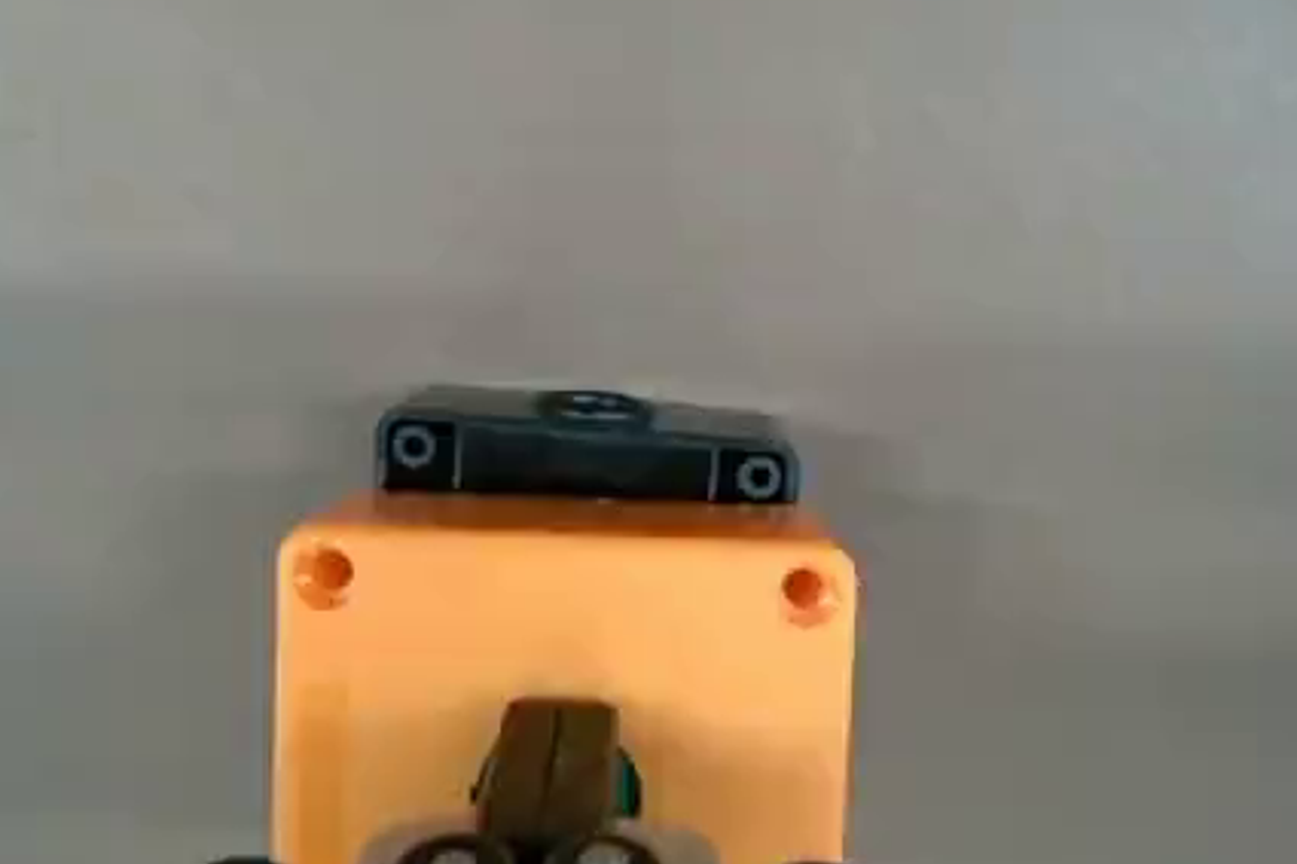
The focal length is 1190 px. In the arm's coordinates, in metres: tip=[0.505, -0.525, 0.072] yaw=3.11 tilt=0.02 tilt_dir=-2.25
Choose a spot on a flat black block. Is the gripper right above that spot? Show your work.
Flat black block: at (584, 450)
Going straight down, the gripper lands at: (587, 603)
Error right in the picture ≈ 0.001 m
Error up in the picture ≈ 0.036 m
Picture right, in the arm's axes = (cos(yaw), sin(yaw)) = (cos(3.11), sin(3.11)) = (-1.000, 0.032)
Picture up, in the arm's axes = (-sin(yaw), cos(yaw)) = (-0.032, -1.000)
Move = error right × picture right + error up × picture up = 0.001 × (-1.000, 0.032) + 0.036 × (-0.032, -1.000) = (-0.002, -0.036) m
Target = tip + move = (0.505, -0.525) + (-0.002, -0.036) = (0.503, -0.561) m
Distance to move = √((-0.002)² + (-0.036)²) = 0.036 m
Lined up (within 0.02 m)? 0.036 ≥ 0.02, so no
